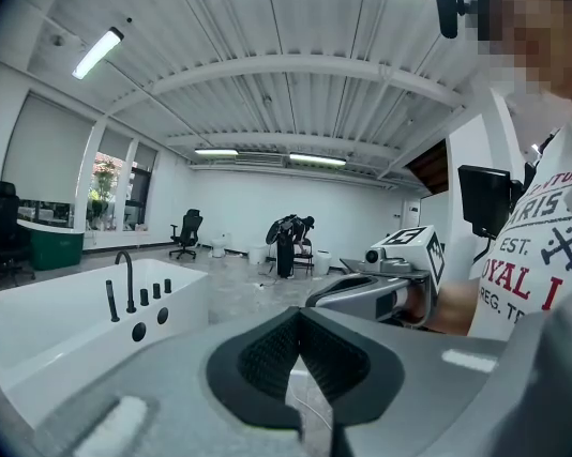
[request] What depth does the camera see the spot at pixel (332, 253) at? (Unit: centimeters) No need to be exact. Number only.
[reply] 425
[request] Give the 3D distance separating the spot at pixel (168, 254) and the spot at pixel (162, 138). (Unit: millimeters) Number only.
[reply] 2847
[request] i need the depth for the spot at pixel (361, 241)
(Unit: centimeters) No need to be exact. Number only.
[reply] 415
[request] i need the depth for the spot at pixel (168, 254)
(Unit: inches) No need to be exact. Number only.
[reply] 133
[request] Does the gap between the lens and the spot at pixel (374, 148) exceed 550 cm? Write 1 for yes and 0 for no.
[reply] 0
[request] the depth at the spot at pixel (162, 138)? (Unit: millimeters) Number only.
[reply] 3174
